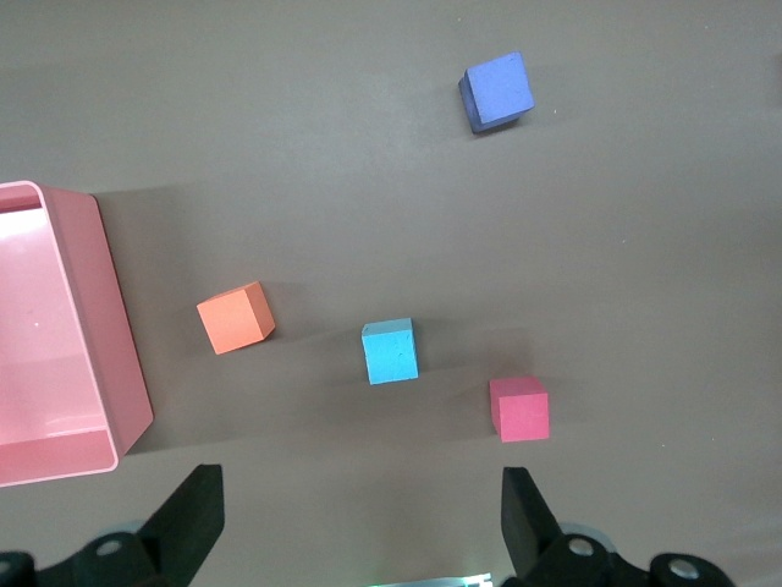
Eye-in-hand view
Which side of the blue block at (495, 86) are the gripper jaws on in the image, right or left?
left

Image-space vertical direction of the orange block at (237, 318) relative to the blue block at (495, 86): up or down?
down

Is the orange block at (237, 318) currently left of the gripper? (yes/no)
Yes

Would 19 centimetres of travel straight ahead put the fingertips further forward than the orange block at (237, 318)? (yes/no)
No

